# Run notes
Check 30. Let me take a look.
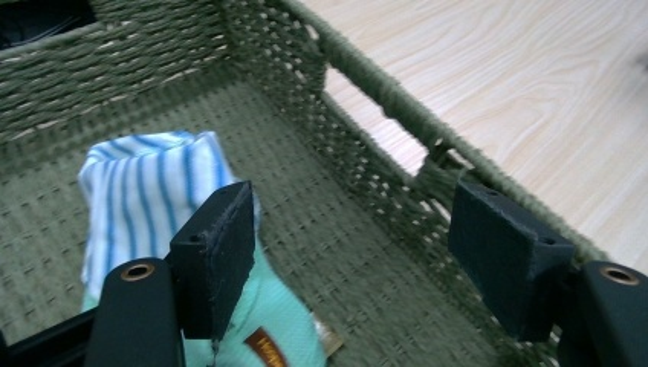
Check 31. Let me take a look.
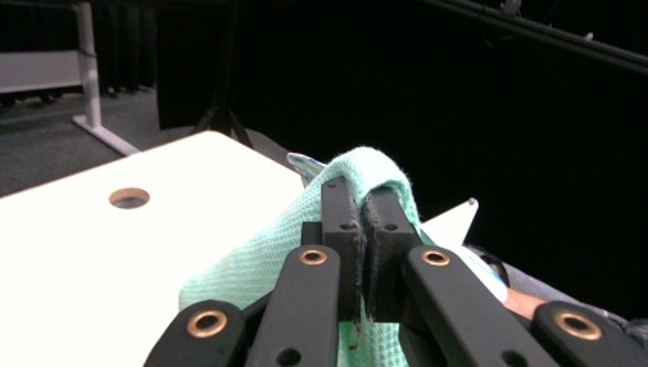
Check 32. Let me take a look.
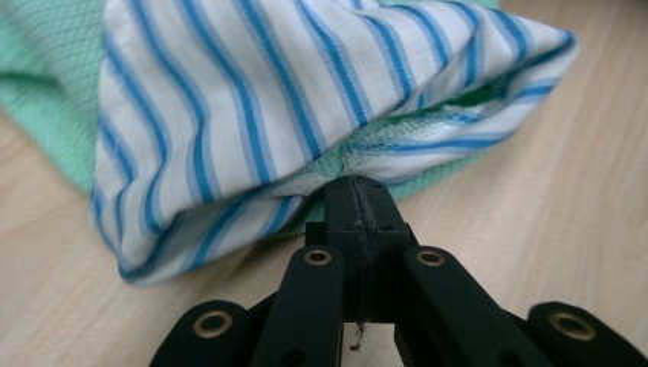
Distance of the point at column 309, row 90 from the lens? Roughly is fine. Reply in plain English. The distance between the lens and the point at column 309, row 90 is 9 cm.
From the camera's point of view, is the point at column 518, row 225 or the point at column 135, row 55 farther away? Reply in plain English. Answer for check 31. Given the point at column 135, row 55 and the point at column 518, row 225, the farther one from the lens is the point at column 135, row 55.
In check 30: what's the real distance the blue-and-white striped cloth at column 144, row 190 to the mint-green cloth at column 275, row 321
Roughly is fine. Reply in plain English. Measured in 3D, the distance from the blue-and-white striped cloth at column 144, row 190 to the mint-green cloth at column 275, row 321 is 9 cm.
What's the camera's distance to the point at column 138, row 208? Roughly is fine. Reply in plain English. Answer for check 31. The z-distance from the camera to the point at column 138, row 208 is 44 cm.
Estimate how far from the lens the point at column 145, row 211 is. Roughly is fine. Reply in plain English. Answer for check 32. The scene depth at the point at column 145, row 211 is 8 cm.
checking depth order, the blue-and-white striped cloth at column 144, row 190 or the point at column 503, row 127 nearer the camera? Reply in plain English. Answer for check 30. Of the blue-and-white striped cloth at column 144, row 190 and the point at column 503, row 127, the one in front from the camera's view is the blue-and-white striped cloth at column 144, row 190.
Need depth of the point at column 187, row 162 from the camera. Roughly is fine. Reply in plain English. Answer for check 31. In camera coordinates, the point at column 187, row 162 has a depth of 55 cm.
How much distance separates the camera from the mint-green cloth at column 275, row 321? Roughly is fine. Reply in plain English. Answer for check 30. The distance between the lens and the mint-green cloth at column 275, row 321 is 17 cm.
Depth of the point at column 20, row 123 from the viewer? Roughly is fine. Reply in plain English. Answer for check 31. The point at column 20, row 123 sits 159 cm from the camera.
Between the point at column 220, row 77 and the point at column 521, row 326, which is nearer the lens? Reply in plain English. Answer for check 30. In the comparison between the point at column 521, row 326 and the point at column 220, row 77, the closer to the camera is the point at column 521, row 326.
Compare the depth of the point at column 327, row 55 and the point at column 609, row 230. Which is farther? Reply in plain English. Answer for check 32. Of the point at column 327, row 55 and the point at column 609, row 230, the more remote from the camera is the point at column 609, row 230.
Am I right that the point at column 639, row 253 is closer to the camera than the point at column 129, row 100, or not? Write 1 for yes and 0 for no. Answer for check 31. 1
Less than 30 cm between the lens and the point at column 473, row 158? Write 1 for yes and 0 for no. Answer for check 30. 1
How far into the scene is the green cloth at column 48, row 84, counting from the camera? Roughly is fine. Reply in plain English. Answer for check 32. The z-distance from the camera to the green cloth at column 48, row 84 is 10 cm.
